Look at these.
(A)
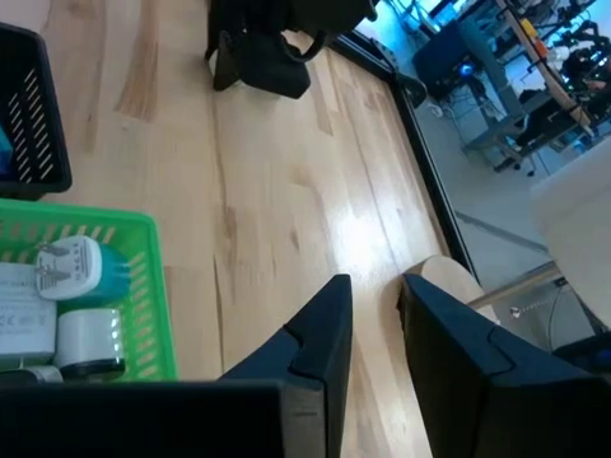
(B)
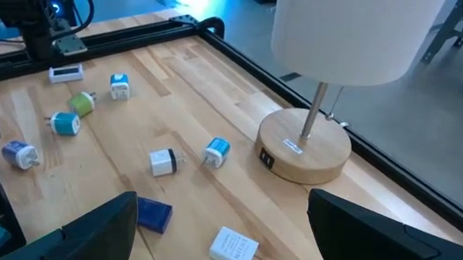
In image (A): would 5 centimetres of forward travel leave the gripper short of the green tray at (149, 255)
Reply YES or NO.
YES
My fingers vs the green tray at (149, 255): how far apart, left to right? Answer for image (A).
11.9 centimetres left to line up with the green tray at (149, 255).
